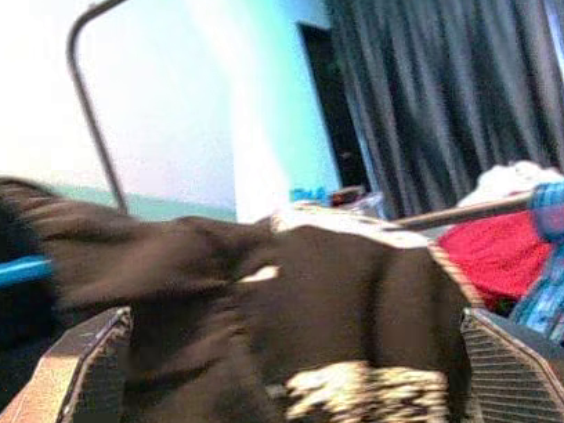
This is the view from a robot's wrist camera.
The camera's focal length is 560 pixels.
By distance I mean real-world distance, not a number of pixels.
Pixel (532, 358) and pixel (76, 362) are 7.2 centimeters apart.
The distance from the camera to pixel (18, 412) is 7.6 centimeters.
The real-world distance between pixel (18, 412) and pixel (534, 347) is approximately 8.0 centimeters.
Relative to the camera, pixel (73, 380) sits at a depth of 7.9 centimeters.
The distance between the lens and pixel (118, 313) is 10.5 centimeters.
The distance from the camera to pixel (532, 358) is 8.8 centimeters.
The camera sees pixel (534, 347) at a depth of 9.1 centimeters.
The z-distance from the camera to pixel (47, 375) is 8.2 centimeters.
